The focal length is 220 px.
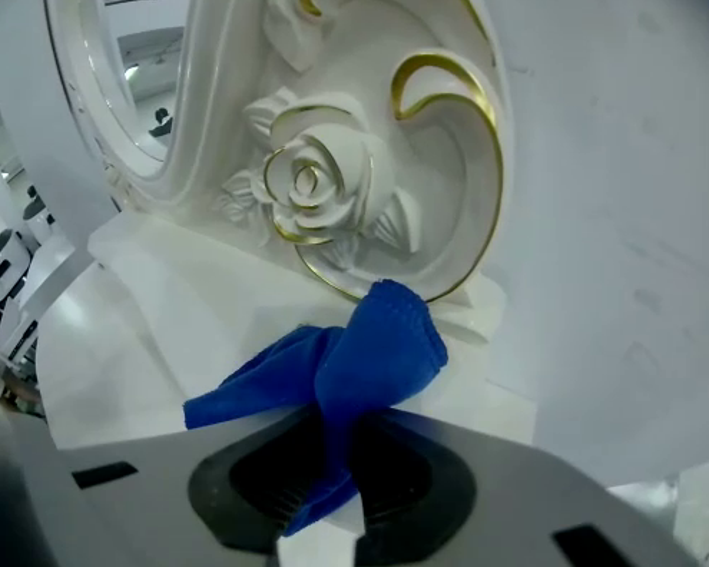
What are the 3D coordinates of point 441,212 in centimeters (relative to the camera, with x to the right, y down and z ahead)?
(3.7, -3.0, 8.9)

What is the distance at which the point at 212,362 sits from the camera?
0.14m

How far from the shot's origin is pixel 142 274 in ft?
0.66

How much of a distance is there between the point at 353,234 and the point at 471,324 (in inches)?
3.39

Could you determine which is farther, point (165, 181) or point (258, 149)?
point (165, 181)

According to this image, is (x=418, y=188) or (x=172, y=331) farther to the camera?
(x=172, y=331)

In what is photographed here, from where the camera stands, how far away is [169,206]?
0.674 ft

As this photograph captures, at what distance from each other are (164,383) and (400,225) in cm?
31.1

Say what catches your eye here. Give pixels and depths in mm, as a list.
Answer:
- cloth [365, 347]: 102 mm
- carved rose [301, 176]: 95 mm

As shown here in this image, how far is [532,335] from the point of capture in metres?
0.11

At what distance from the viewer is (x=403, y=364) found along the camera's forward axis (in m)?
0.10

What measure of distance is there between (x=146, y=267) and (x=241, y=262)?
0.488 feet

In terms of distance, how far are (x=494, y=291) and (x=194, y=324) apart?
0.23 metres

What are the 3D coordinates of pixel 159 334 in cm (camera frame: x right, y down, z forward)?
(-17.5, 4.3, 14.7)

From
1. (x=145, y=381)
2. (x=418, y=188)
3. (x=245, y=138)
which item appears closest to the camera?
(x=418, y=188)

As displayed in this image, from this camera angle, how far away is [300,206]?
0.10 metres

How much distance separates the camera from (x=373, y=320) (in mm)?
109

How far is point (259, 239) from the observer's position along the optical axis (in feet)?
0.59
